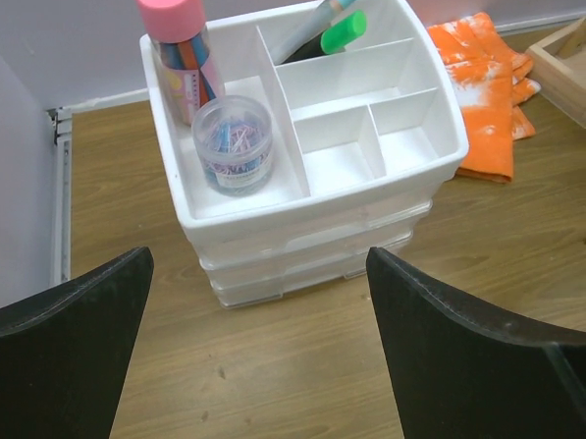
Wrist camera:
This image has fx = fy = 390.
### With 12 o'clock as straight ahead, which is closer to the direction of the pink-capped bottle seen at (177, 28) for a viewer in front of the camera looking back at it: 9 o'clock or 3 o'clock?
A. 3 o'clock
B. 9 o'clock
A

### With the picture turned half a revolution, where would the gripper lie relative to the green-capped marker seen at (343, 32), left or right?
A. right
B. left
A

